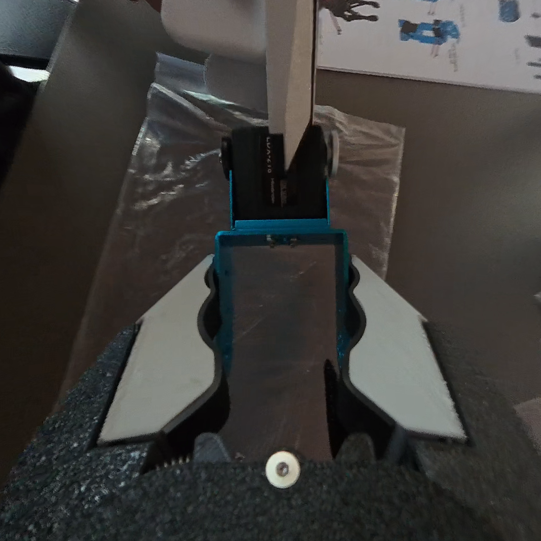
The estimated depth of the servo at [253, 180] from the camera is 12.8 cm.
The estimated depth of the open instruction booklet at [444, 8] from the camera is 23.9 cm.
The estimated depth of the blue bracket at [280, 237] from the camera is 12.6 cm.
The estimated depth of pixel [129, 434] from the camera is 6.1 cm.
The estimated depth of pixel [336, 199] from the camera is 20.0 cm.
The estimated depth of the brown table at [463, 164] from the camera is 21.6 cm.
